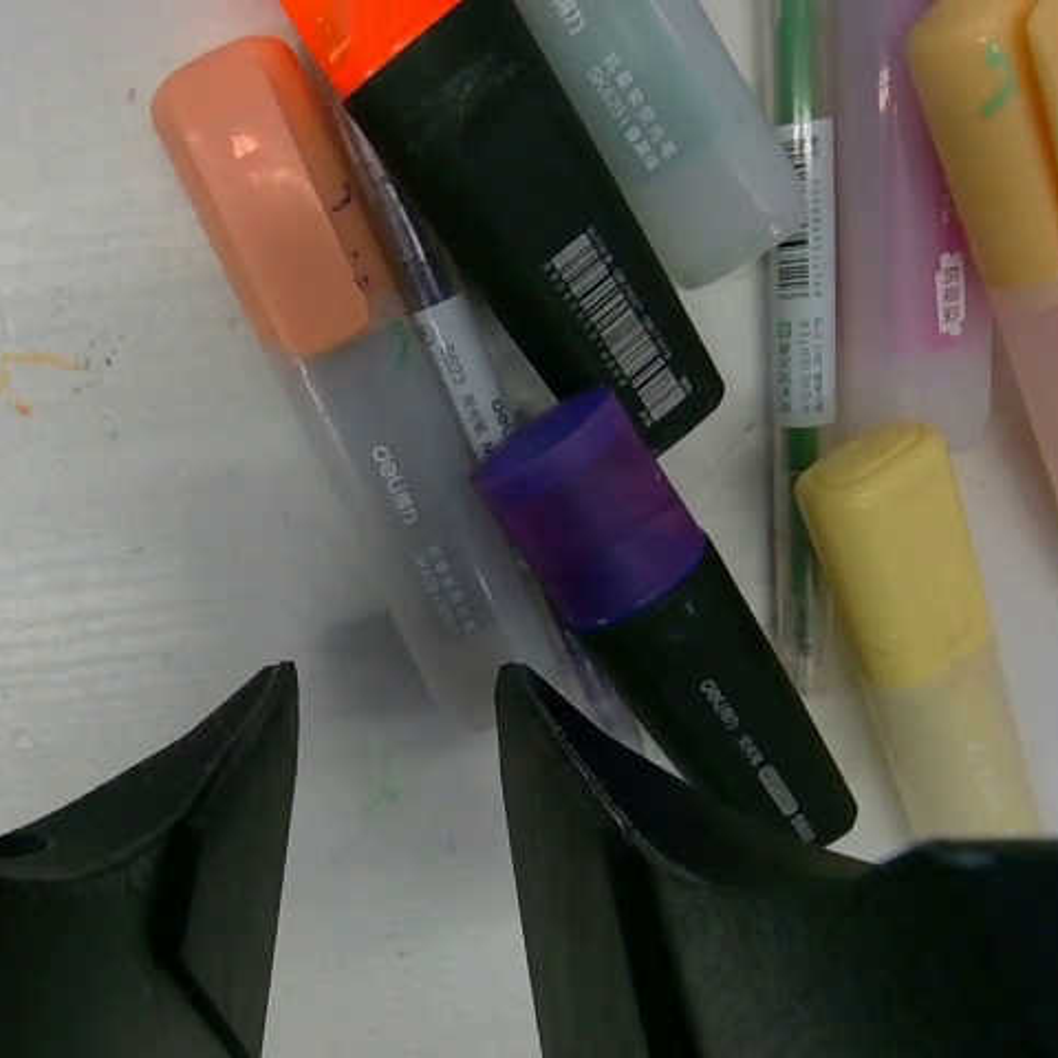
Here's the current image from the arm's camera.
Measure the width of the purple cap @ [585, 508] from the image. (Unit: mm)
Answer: 26
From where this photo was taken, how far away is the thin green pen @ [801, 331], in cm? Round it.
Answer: 14
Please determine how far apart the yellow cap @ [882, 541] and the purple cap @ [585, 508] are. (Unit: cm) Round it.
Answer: 5
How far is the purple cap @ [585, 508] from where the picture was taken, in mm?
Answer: 135
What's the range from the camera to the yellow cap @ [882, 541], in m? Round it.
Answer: 0.14
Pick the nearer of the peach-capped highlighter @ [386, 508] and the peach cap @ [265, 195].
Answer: peach cap
